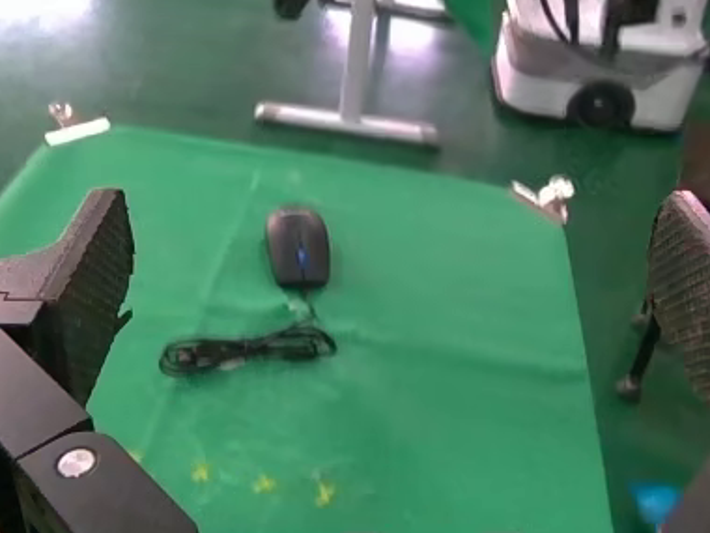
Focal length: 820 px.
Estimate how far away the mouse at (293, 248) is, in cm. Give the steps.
Physical span ≈ 4.4 cm
Edges: (268, 248), (329, 248)
Span in the image = 329 − 268 = 61 px
Depth = focal length × physical span ÷ span in the image = 820 × 4.4 ÷ 61 = 59.1 cm
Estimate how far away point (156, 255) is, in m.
0.586
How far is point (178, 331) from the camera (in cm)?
53.7
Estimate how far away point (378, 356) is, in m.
0.527
